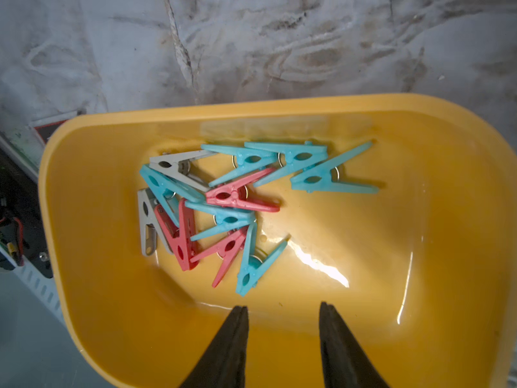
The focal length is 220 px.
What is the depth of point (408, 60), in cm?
13.2
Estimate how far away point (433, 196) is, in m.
0.135
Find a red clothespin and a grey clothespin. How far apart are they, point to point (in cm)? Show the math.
Red clothespin: pixel (225, 196), depth ≈ 16.5 cm
Grey clothespin: pixel (147, 202), depth ≈ 17.6 cm
Gap across the image ≈ 6.6 cm
Depth gap = 17.6 − 16.5 = 1.1 cm
Total distance = √(gap across the image² + depth gap²) = √(6.6² + 1.1²) = 6.7 cm
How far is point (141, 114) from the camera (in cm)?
11.0
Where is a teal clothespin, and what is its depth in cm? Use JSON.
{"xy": [313, 179], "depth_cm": 14.7}
